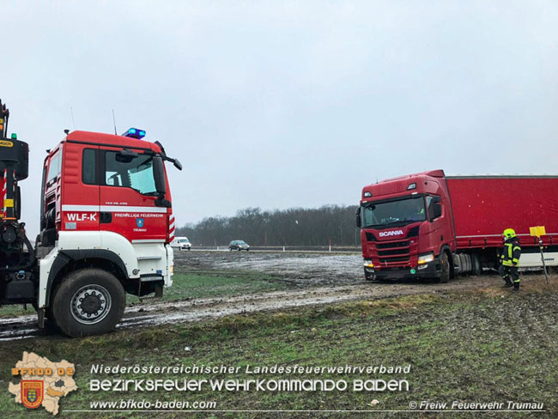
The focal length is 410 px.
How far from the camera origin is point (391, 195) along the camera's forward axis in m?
14.5

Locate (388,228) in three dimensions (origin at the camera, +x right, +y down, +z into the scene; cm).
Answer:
(373, 66, 1404)

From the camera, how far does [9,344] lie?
21.4 ft

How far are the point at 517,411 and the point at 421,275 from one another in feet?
32.7

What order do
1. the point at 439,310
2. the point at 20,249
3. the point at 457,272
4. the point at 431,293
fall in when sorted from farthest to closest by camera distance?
the point at 457,272 → the point at 431,293 → the point at 439,310 → the point at 20,249

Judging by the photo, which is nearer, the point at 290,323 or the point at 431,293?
the point at 290,323

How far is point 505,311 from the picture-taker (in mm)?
8547

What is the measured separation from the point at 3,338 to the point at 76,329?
58.3 inches

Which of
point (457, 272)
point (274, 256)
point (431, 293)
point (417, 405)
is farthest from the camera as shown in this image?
point (274, 256)

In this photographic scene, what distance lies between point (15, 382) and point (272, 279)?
545 inches

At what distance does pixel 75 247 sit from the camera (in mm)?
6848

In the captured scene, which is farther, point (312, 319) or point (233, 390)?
point (312, 319)

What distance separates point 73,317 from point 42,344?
572 millimetres

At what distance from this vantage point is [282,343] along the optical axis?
6.32 m

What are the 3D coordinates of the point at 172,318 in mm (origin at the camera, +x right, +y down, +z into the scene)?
(-2213, 2248, 8531)

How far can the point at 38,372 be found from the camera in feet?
17.6

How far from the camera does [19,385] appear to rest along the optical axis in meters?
4.95

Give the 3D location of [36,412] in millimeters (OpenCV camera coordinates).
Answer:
(-2497, 2090, 4242)

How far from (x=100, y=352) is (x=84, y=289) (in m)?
1.22

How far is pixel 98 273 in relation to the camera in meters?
6.93

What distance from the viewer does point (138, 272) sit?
7.33 m

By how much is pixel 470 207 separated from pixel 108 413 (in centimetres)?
1460

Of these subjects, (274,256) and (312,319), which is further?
(274,256)
